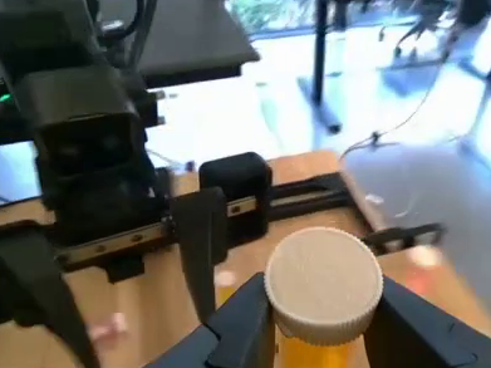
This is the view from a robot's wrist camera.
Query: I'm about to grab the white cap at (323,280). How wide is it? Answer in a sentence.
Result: Side to side, the width of the white cap at (323,280) is about 2.5cm.
